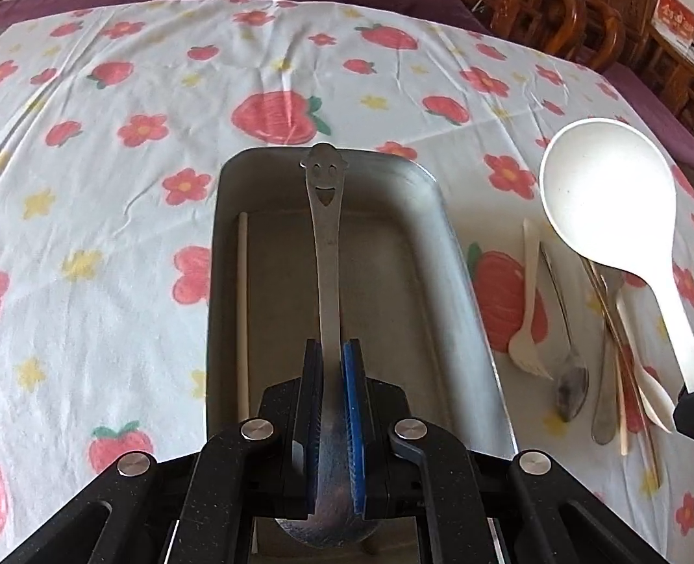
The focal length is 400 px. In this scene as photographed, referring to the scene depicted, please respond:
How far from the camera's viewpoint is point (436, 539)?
0.054 metres

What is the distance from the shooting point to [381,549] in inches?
6.37

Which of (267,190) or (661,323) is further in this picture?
(661,323)

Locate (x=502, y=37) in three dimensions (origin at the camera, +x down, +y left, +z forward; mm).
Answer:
(-610, -405, 821)

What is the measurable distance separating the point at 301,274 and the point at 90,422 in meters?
0.147

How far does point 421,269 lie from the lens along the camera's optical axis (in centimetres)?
25.2

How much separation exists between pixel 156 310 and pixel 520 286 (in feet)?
0.776

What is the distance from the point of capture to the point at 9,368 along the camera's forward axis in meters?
0.163

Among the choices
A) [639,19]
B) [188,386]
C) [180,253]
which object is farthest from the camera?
[639,19]

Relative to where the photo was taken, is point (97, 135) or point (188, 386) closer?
point (188, 386)

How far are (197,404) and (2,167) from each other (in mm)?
266

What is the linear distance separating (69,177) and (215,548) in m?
0.290

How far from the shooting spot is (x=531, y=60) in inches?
20.60

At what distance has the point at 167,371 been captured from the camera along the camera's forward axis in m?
0.189

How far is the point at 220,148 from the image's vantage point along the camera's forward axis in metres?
0.280

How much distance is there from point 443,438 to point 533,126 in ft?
1.385

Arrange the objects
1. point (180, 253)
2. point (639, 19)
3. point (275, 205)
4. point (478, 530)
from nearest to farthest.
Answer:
1. point (478, 530)
2. point (180, 253)
3. point (275, 205)
4. point (639, 19)

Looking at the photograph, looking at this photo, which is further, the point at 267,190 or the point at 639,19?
the point at 639,19

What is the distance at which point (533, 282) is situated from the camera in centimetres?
26.2

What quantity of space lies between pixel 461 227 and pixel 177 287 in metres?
0.198

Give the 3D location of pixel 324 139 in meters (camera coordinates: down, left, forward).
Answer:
(-0.114, 0.017, 0.306)

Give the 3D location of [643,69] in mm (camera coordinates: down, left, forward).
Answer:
(-799, -1181, 1078)

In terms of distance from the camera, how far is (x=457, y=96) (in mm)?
390
